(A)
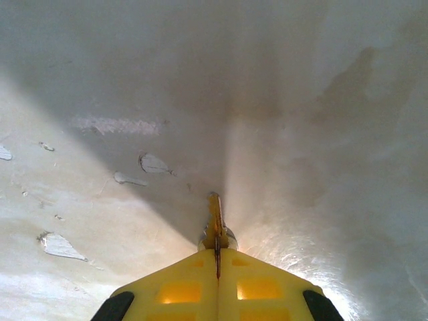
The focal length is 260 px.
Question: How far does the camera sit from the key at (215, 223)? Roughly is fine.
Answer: 86 millimeters.

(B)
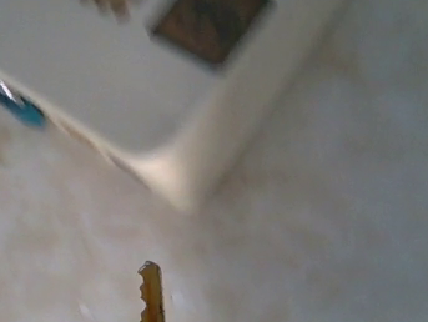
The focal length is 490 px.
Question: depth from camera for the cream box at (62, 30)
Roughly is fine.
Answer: 214 millimeters.

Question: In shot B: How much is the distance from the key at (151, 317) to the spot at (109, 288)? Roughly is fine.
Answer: 182 millimeters.

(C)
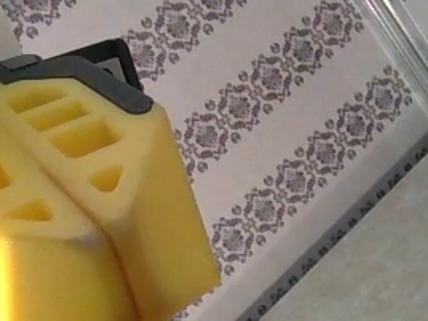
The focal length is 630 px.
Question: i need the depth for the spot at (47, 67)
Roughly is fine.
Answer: 134 millimeters.

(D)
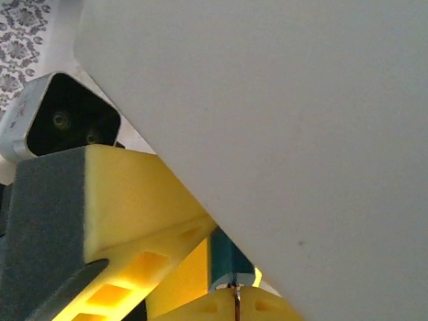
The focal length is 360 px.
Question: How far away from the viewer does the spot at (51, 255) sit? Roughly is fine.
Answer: 87 millimeters.

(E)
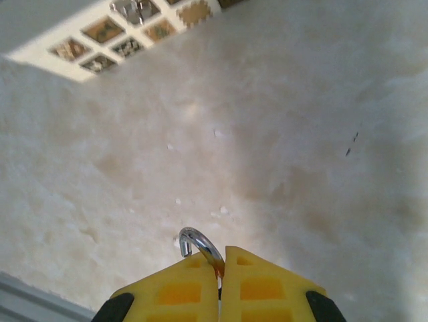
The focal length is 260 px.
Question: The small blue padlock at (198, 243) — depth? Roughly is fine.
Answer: 84 millimeters.

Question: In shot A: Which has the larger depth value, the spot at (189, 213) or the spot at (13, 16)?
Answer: The spot at (189, 213).

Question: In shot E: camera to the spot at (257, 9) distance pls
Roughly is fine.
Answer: 241 millimeters.

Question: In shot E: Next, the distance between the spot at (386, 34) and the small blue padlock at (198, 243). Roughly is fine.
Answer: 233 millimeters.

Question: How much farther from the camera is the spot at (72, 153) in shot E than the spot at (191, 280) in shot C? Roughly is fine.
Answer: 208 millimeters.

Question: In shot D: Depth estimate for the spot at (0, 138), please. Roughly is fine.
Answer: 162 millimeters.

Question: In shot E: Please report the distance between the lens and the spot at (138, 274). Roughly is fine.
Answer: 278 millimeters.

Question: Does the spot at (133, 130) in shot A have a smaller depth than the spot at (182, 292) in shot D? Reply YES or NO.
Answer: YES.

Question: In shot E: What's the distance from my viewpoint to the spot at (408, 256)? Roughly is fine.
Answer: 208 millimeters.

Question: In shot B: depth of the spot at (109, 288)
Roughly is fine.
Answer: 256 millimeters.

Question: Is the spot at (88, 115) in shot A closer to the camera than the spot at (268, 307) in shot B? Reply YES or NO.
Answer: YES.

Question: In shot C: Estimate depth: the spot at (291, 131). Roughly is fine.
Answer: 872 millimeters.

